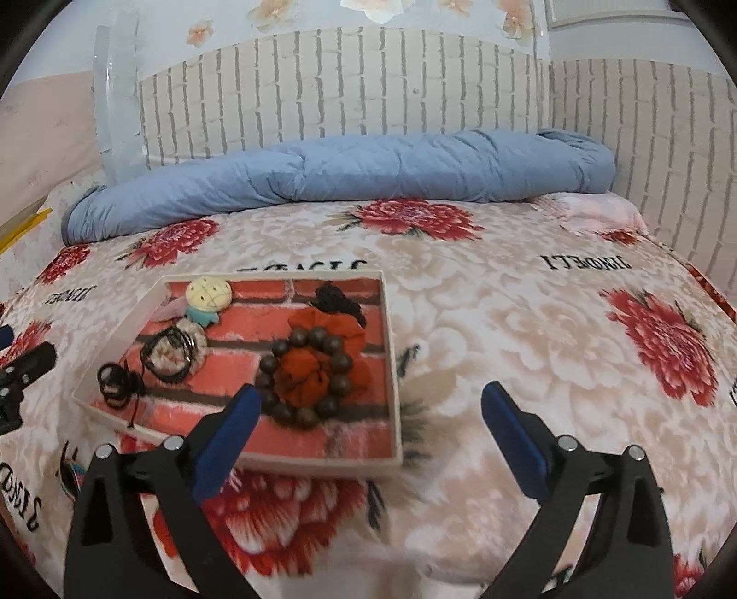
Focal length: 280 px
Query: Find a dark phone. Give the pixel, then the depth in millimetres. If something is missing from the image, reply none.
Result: none
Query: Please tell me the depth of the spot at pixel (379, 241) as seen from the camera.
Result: 470 mm.
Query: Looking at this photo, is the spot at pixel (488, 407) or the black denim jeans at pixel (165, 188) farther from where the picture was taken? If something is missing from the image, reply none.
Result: none
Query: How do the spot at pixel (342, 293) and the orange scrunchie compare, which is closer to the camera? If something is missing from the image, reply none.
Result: It looks like the orange scrunchie is nearer.
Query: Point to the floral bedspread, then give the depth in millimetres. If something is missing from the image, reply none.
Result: (552, 322), 298 mm
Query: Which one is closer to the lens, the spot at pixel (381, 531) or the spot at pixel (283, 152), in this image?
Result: The spot at pixel (381, 531) is closer to the camera.
